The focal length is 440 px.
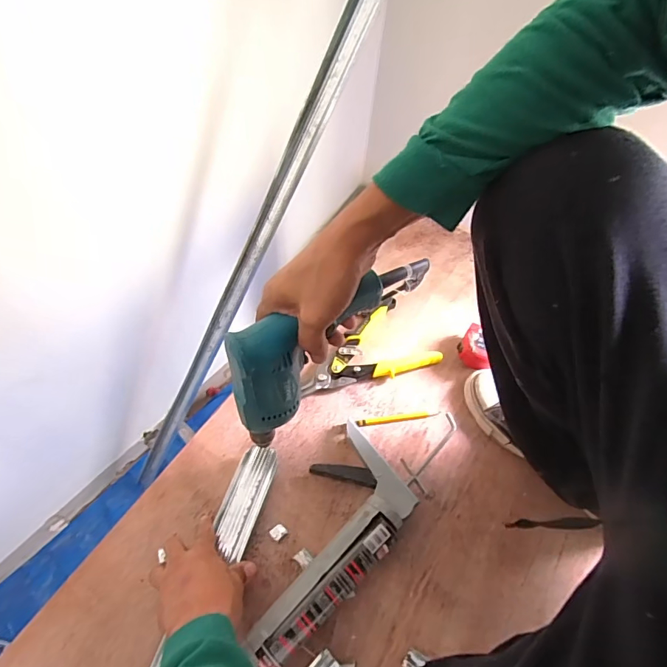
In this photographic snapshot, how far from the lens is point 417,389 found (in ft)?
2.27

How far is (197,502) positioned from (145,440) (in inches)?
30.45

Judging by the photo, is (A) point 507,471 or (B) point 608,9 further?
(A) point 507,471

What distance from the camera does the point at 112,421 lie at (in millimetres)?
1136

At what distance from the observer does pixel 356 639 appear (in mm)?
518

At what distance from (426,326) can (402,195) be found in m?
0.41

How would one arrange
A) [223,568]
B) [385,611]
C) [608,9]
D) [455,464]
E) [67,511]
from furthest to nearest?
[67,511]
[455,464]
[385,611]
[223,568]
[608,9]

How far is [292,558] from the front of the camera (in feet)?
1.83

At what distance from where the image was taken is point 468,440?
2.152 ft

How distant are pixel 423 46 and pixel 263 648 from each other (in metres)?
1.10

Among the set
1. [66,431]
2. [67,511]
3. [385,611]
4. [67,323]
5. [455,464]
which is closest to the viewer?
[385,611]

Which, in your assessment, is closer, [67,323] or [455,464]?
[455,464]

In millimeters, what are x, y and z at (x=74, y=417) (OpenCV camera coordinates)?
(-610, 202, 1024)

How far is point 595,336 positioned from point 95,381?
40.32 inches

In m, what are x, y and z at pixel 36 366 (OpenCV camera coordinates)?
(-0.619, 0.071, 0.911)

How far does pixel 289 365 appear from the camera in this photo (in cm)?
44.0

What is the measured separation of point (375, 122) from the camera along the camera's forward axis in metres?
1.13

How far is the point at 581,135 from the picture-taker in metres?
0.32

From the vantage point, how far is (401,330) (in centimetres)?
74.7

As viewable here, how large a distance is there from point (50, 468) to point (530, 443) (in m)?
1.06

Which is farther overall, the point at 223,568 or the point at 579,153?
the point at 223,568

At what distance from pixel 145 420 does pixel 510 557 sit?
3.311 feet

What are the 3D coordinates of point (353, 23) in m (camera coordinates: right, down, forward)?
(0.029, -0.456, 0.683)
